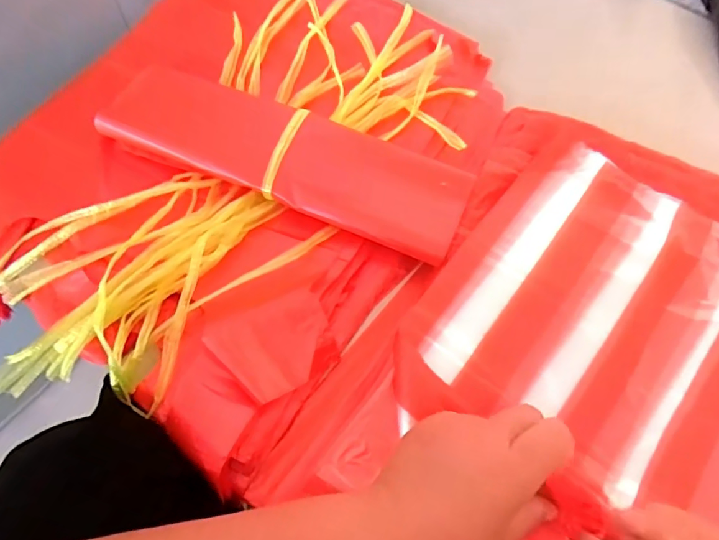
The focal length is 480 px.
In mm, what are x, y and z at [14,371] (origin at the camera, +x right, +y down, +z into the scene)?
(-264, 77, 366)

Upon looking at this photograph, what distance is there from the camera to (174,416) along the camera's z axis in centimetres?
37.4

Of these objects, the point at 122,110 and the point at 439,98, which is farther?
the point at 439,98

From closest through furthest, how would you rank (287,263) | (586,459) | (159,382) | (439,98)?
1. (586,459)
2. (159,382)
3. (287,263)
4. (439,98)

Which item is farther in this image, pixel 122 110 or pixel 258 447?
pixel 122 110

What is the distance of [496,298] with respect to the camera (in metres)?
0.39

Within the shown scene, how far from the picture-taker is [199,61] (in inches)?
22.29

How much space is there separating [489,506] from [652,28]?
0.68m

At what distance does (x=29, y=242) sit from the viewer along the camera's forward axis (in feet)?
1.39

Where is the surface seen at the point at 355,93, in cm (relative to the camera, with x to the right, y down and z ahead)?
(-0.4, -18.7, 50.6)

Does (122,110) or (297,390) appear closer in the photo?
(297,390)

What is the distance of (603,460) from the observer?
1.129 ft

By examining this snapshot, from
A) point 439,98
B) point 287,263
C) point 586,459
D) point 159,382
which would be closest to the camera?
point 586,459

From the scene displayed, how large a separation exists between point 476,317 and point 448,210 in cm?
11.6

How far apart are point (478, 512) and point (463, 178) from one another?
302 mm

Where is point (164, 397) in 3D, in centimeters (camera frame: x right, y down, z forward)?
(-15.5, 10.2, 37.9)

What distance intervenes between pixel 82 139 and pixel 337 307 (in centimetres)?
29.6

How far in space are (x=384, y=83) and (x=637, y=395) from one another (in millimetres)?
377

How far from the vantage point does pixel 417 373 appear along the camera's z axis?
359 mm

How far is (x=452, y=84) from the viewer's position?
1.739 feet

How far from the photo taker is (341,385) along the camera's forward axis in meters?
0.40

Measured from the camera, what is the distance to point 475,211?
0.45 metres

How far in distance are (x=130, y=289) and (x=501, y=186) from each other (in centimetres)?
34.2
